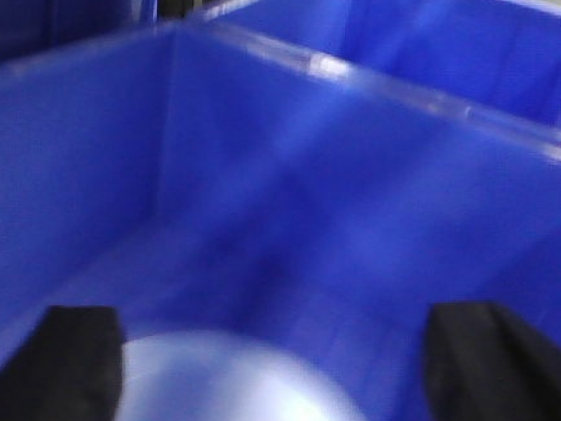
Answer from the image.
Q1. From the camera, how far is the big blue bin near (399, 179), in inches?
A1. 17.8in

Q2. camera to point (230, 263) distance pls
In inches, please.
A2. 20.7in

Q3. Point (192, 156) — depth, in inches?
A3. 20.6in

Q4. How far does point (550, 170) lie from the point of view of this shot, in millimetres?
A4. 409mm

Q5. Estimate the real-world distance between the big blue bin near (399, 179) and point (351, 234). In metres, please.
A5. 0.061m

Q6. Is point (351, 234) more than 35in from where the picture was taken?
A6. Nope

